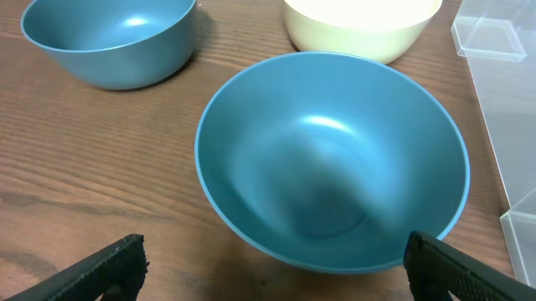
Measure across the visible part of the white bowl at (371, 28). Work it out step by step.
True size ≈ 13.0 cm
Edges: (288, 31), (420, 31)
Apparent size = 420 - 288 = 132 px
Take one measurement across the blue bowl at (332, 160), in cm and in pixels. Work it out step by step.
True size ≈ 15.8 cm
Edges: (197, 136), (467, 190)
Apparent size = √((467 - 197)² + (190 - 136)²) = 275 px
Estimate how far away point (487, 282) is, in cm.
6.0
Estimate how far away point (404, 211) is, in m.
0.184
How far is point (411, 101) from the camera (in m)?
0.198
